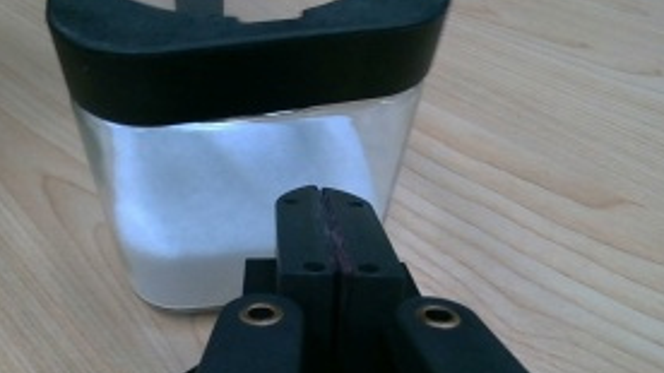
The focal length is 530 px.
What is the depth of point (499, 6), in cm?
27.2
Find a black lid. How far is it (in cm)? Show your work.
Location: (162, 66)
Edges: (51, 25), (441, 25)
Apparent size = 441 - 51 = 390 px
Actual size ≈ 6.6 cm
Distance from the camera = focal length × actual size / apparent size = 530 × 6.6 / 390 = 9.0 cm
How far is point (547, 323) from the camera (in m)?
0.143
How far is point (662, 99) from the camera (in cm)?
21.8
